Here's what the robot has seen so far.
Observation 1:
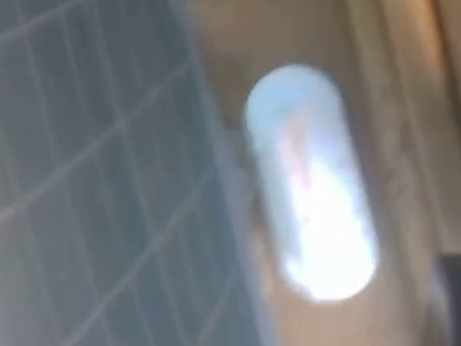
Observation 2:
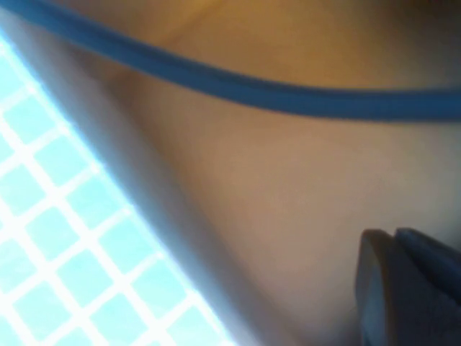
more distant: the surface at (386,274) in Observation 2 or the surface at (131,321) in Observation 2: surface at (131,321) in Observation 2
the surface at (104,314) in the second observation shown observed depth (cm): 36.3
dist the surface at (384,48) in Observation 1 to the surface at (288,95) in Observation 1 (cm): 1.7
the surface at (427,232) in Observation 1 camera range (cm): 16.0
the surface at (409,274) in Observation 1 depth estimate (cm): 16.4
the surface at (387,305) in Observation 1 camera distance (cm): 16.7
